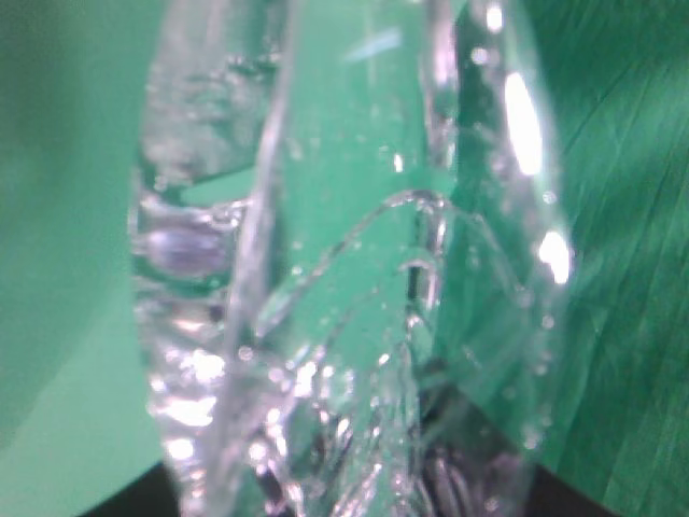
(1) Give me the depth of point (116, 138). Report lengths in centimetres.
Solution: 19.0 centimetres
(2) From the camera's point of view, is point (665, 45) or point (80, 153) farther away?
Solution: point (665, 45)
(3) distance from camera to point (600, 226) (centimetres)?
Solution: 36.7 centimetres
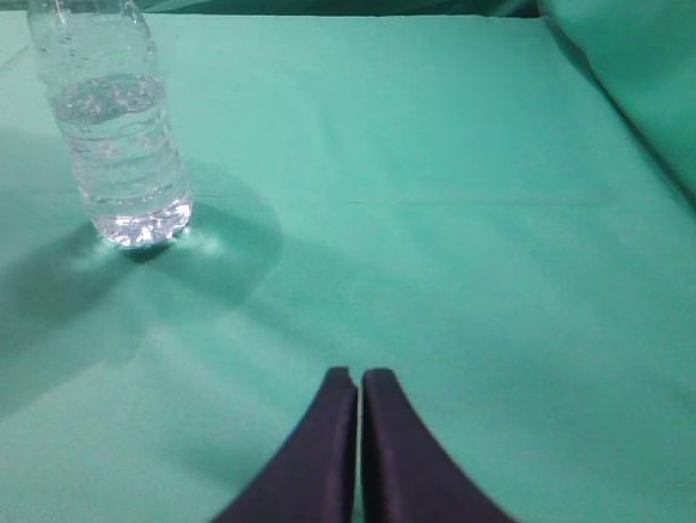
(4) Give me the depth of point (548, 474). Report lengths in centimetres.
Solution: 23.8 centimetres
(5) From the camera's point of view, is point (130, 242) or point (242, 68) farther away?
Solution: point (242, 68)
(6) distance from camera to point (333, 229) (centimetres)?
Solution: 35.4 centimetres
